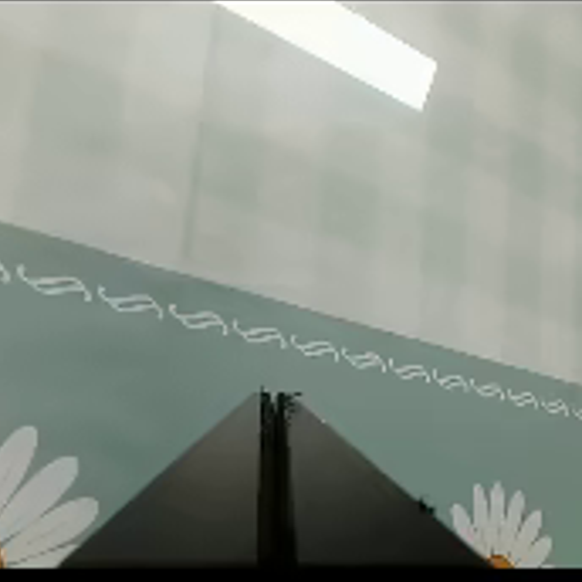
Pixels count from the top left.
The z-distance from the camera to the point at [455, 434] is 468 millimeters.
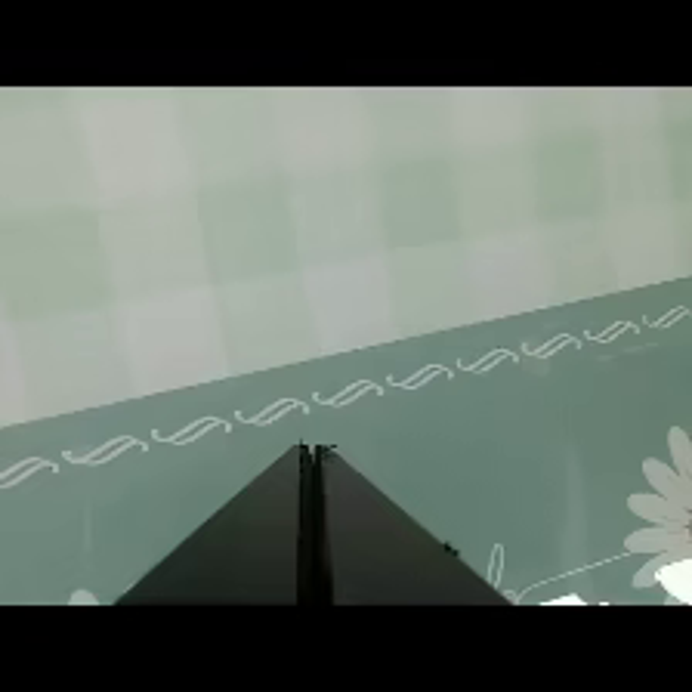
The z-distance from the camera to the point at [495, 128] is 344 millimeters.
